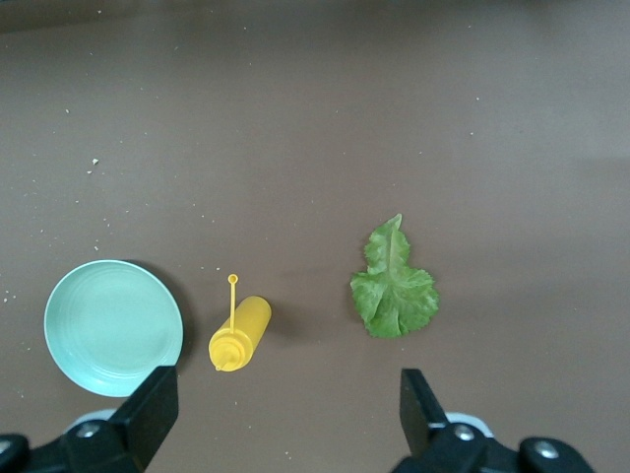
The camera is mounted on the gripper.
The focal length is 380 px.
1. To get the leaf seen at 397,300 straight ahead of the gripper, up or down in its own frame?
down
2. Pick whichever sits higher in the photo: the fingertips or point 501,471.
the fingertips
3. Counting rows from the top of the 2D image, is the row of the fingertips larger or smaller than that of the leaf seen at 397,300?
larger
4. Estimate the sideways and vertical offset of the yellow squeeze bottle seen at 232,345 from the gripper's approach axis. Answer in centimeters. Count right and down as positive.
-7.5, 7.7
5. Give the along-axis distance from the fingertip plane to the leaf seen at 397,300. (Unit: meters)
0.358
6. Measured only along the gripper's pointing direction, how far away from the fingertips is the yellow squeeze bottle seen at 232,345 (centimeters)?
22.3
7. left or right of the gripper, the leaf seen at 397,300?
right
